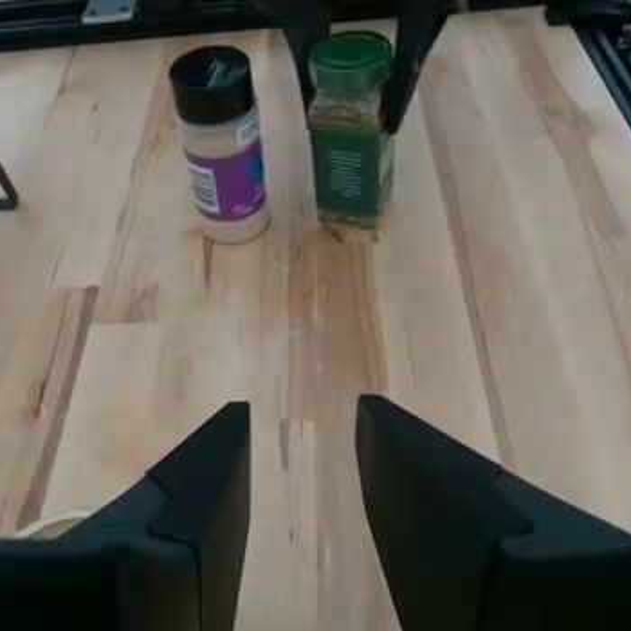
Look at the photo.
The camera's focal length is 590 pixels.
**Check whether the width of the dark-lidded jar at x=217, y=146 is under 0.1 metres.**
yes

**For this image, determine the depth of the dark-lidded jar at x=217, y=146. No need to be exact.**
0.33 metres

**From end to end, how long is the dark-lidded jar at x=217, y=146? No need to be exact.**
0.12 metres

